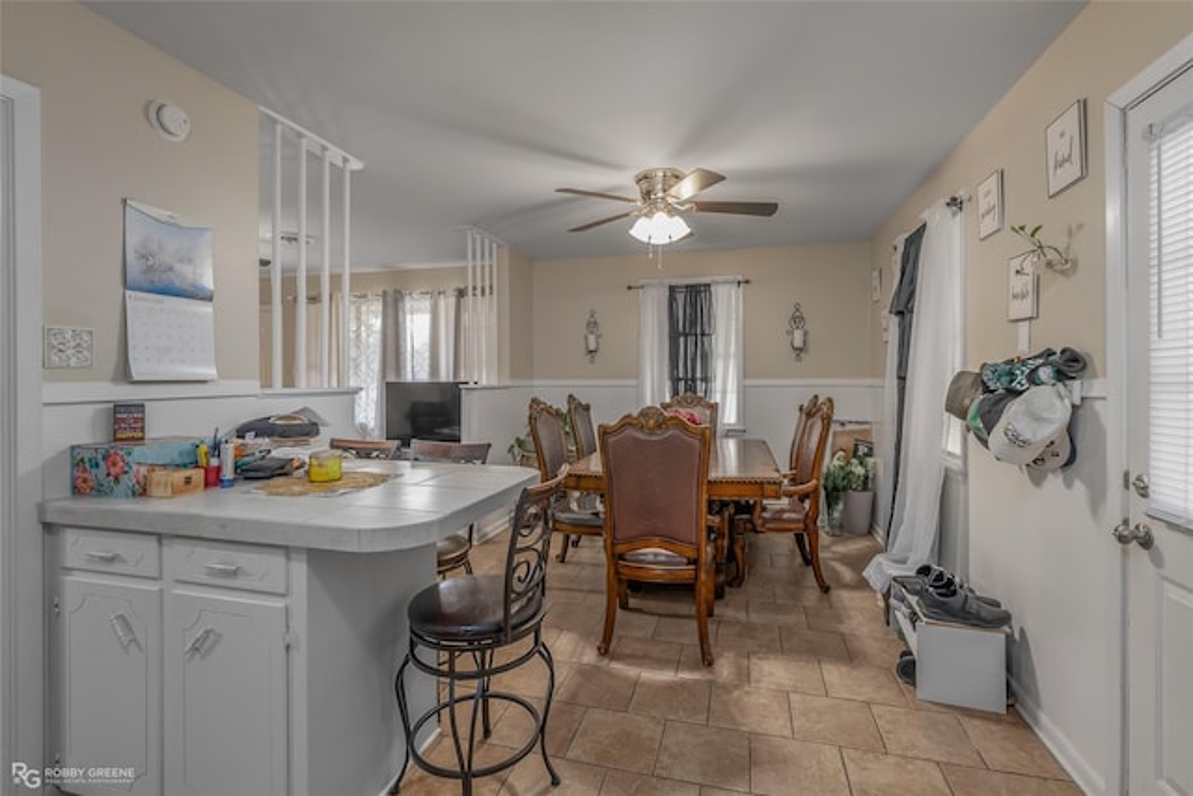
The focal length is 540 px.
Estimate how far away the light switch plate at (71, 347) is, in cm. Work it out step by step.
Edges: (43, 347), (93, 347)
Actual size ≈ 16.2 cm
Size in pixels = 93 - 43 = 50 px
Depth = focal length × actual size / size in pixels = 540 × 16.2 / 50 = 175.0 cm
